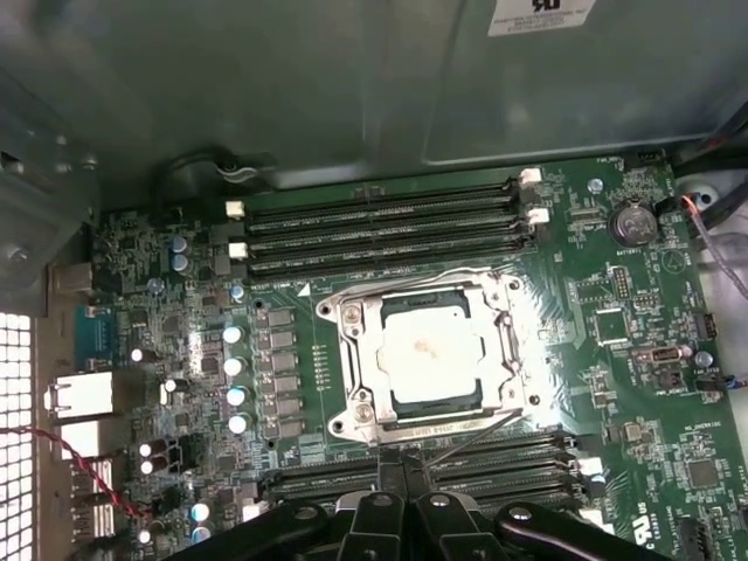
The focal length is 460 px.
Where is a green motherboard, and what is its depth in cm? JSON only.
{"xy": [307, 327], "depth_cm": 22.5}
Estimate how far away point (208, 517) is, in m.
0.20
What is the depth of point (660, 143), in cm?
23.8
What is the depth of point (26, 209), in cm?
15.6
